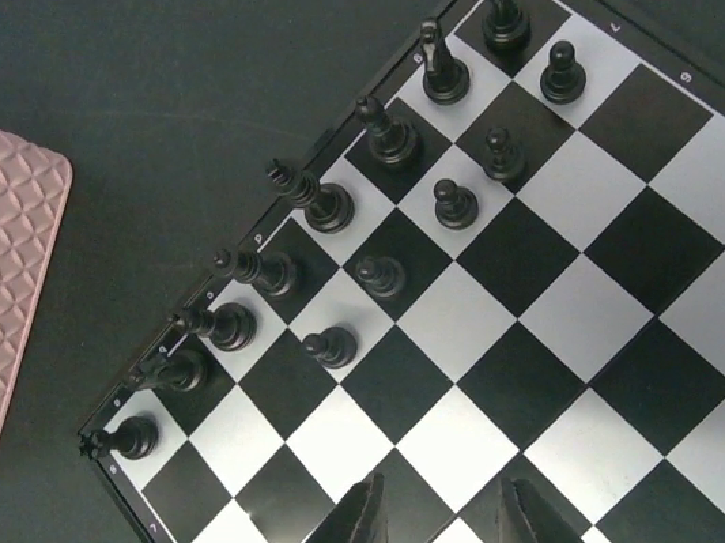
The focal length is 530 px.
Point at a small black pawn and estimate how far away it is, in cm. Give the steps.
Pixel: (456, 210)
Edges: (435, 204), (478, 204)
Apparent size = 478 - 435 = 43 px
Actual size ~ 1.5 cm
Distance = focal length * actual size / apparent size = 530 * 1.5 / 43 = 18.5 cm
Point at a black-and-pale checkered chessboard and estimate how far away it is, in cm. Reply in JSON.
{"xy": [638, 342], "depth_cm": 17.4}
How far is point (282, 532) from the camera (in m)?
0.20
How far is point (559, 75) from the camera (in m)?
0.18
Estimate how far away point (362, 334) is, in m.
0.20
